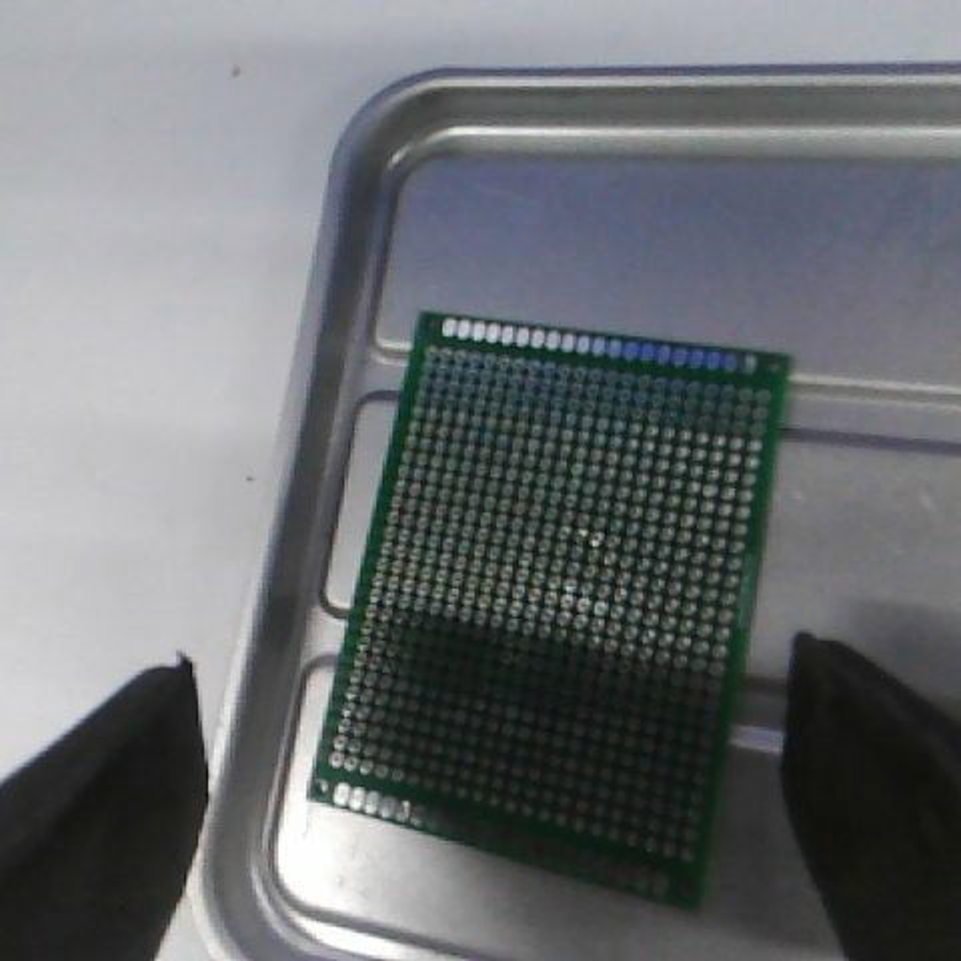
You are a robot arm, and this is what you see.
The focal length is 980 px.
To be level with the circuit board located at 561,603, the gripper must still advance 4 centimeters.
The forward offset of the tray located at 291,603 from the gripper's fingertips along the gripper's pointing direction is 4 centimeters.
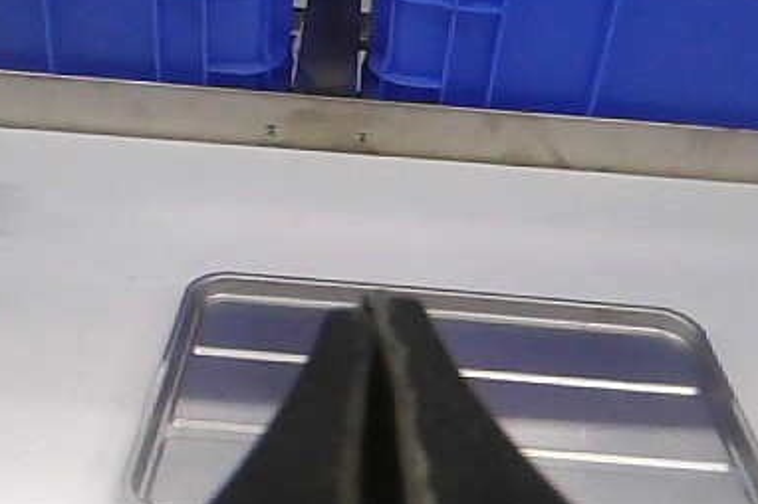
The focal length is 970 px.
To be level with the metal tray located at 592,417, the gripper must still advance 23 centimeters.
